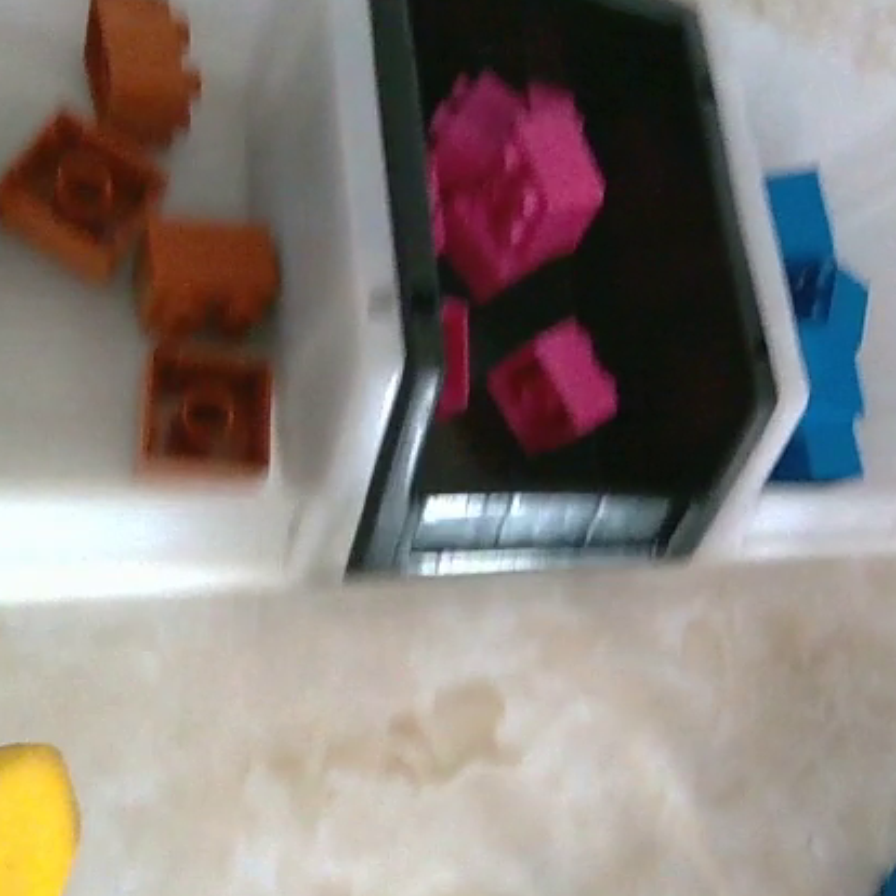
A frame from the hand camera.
Input: How far is the containers at 334,457 laterally from where the fingertips are?
Output: left by 0.038 m
Input: Estimate depth: the containers at 334,457.
Output: 0.200 m
